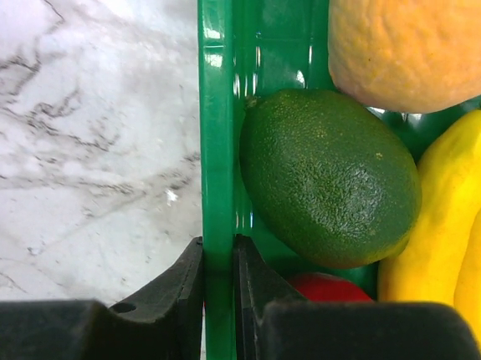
Question: For the green fruit and the green tray, which is farther from the camera?
Answer: Of the pair the green fruit and the green tray, the one farther out is the green tray.

Question: What's the actual width across the green fruit? No need to be exact.
Answer: The width across the green fruit works out to 68 millimeters.

